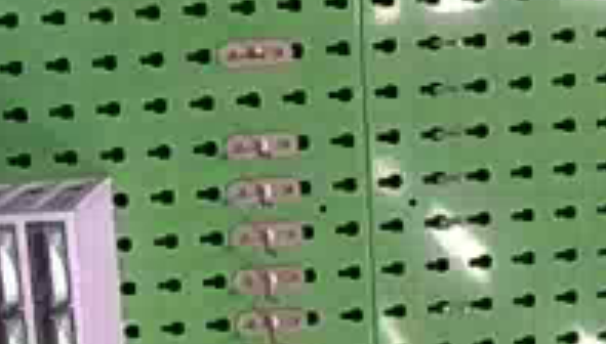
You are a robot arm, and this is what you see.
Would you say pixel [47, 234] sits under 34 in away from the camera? yes
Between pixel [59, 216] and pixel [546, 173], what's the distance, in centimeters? It comes to 51.4 cm.
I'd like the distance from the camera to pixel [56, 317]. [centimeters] It's roughly 57.7 cm from the lens.
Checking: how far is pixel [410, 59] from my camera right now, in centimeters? The camera is 71.5 cm from pixel [410, 59].
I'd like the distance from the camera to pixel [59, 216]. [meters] Estimated at 0.571 m.
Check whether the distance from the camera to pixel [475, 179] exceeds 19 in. yes
